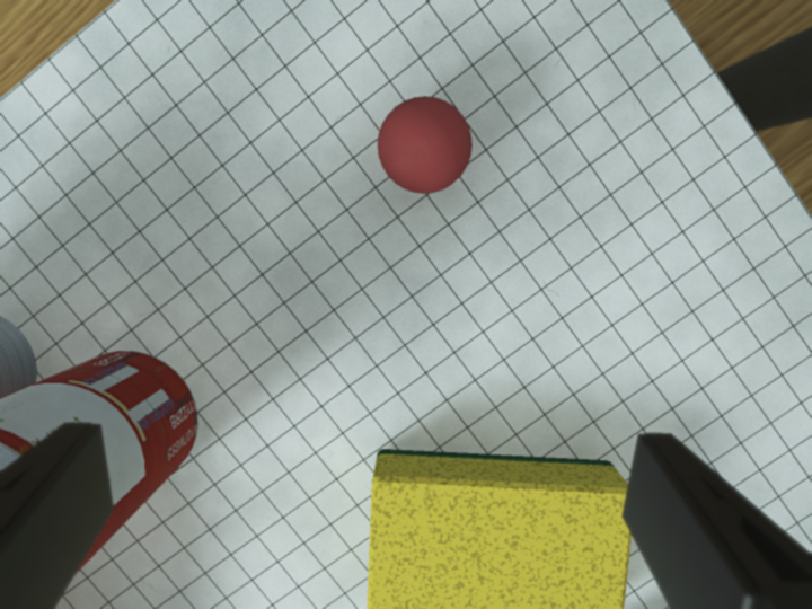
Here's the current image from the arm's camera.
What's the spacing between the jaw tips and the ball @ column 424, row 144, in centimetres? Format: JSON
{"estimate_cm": 16.8}
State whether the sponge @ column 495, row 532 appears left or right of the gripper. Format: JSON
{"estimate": "right"}
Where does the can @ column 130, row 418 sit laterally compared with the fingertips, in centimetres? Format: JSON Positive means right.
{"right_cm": -9.6}
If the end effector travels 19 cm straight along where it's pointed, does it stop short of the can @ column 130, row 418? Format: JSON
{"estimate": false}
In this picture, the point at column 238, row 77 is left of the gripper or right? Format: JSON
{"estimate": "left"}
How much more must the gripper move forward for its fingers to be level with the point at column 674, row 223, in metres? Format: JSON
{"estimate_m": 0.190}
